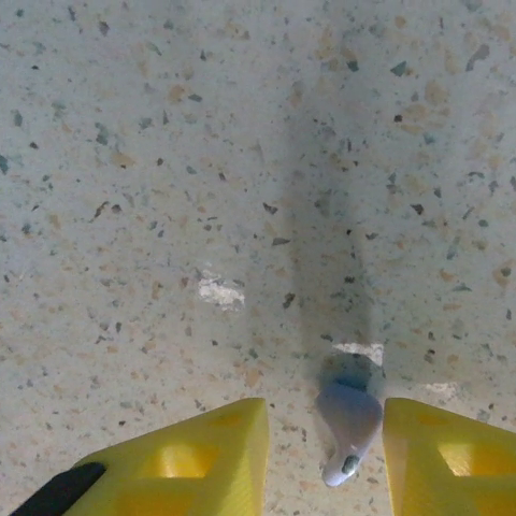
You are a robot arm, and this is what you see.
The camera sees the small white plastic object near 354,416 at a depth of 10 cm.
